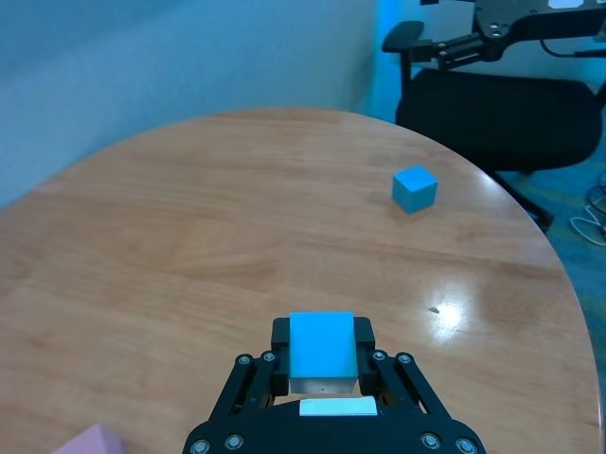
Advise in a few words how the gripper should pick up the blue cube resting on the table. Grip it gently by opposite sides.
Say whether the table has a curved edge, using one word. Yes
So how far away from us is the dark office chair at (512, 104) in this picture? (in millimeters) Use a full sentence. From where the picture was taken, the dark office chair at (512, 104) is about 1074 mm away.
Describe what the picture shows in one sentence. A black gripper holds a blue block above a round-edged wooden table with another blue cube on it, part of a pinkish-purple object at the bottom left, and a black office chair behind.
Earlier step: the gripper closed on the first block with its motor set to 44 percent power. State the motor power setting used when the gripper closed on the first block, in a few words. 44 percent power
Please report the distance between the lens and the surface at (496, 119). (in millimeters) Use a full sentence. The surface at (496, 119) has a depth from the camera of 1029 mm.
